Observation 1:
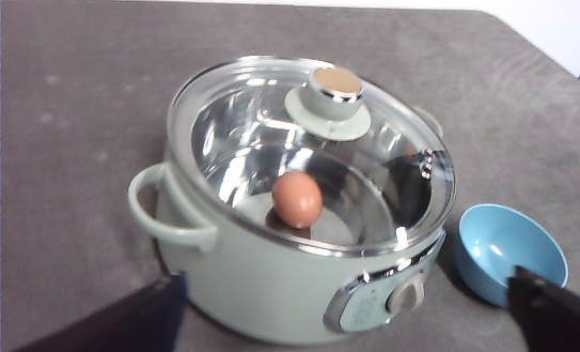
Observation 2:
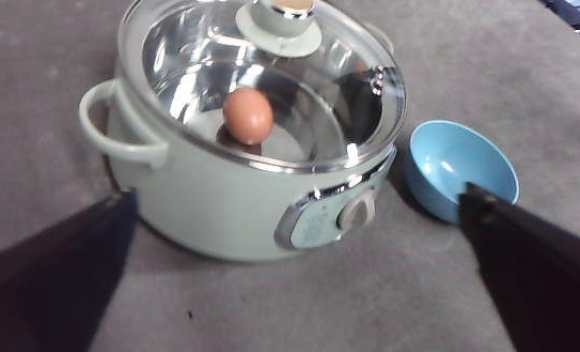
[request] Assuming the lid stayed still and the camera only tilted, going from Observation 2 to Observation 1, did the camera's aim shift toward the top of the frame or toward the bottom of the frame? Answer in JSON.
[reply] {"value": "toward the top of the frame"}
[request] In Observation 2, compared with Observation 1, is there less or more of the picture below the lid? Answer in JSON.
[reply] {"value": "more"}
